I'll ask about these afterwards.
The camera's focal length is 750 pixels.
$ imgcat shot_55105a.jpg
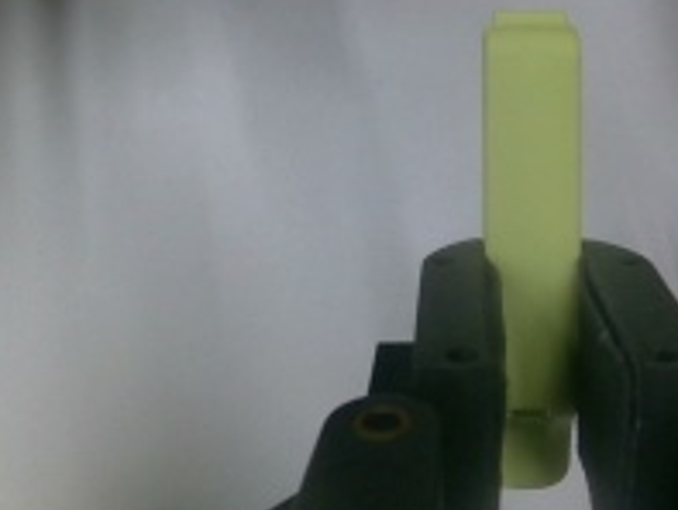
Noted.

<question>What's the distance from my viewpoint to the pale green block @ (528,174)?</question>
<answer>The pale green block @ (528,174) sits about 85 mm away.</answer>
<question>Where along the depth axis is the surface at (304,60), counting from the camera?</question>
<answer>The depth is 278 mm.</answer>
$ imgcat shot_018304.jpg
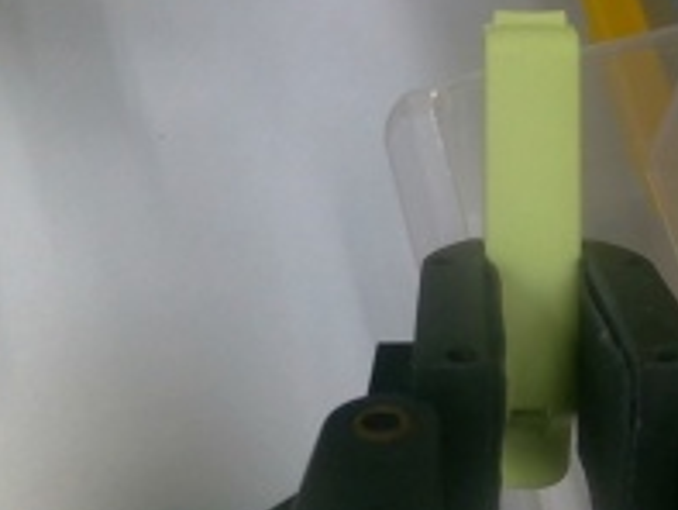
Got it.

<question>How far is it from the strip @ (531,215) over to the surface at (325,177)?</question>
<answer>196 mm or so.</answer>
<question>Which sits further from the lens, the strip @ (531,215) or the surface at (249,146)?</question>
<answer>Probably the surface at (249,146).</answer>
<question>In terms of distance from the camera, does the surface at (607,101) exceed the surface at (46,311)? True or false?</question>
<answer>false</answer>
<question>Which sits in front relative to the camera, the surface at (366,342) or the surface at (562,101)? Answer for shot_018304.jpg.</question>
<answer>Looks like the surface at (562,101).</answer>
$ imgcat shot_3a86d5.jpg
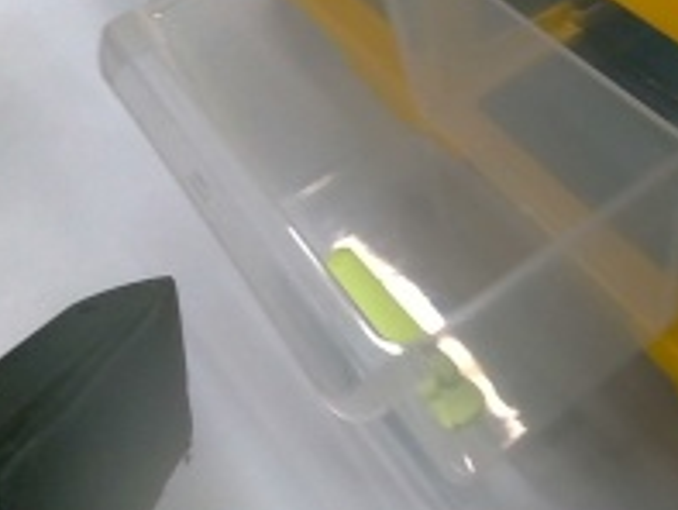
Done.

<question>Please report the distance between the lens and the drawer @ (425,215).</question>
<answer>It's about 260 mm away.</answer>
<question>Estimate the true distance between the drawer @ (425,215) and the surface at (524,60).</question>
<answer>It's about 97 mm.</answer>
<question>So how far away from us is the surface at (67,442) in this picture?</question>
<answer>Roughly 72 mm.</answer>
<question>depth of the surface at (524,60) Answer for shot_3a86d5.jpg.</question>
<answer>The surface at (524,60) sits about 168 mm away.</answer>
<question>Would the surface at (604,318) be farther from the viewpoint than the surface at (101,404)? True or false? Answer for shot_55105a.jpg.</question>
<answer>false</answer>
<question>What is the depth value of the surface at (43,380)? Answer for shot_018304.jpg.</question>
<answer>Maybe 272 mm.</answer>
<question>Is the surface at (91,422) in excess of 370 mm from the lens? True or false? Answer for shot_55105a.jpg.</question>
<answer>false</answer>
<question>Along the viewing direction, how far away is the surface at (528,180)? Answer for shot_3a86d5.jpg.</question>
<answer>Around 207 mm.</answer>
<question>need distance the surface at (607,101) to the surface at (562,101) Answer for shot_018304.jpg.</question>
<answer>My estimate is 105 mm.</answer>
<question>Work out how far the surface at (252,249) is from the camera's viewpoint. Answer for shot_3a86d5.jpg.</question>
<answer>Looks like 141 mm.</answer>
